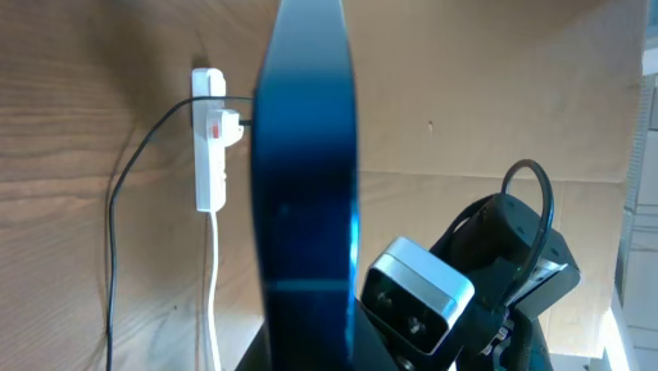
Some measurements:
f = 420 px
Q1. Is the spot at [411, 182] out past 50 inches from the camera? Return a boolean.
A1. False

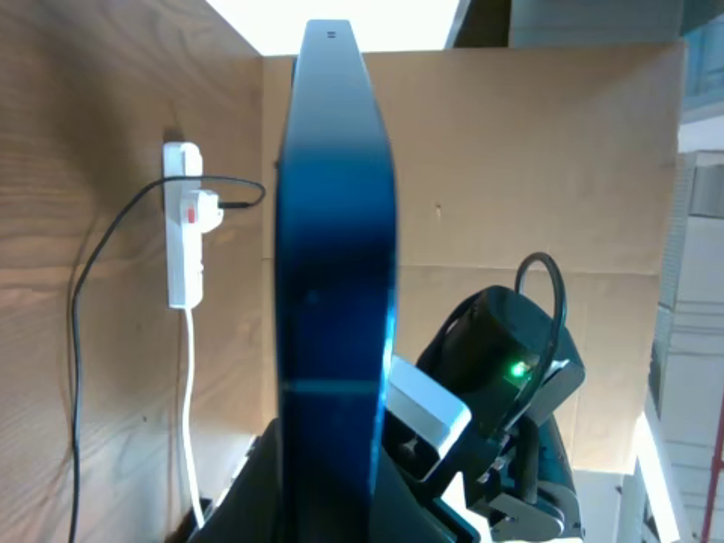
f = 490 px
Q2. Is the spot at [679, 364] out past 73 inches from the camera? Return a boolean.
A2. True

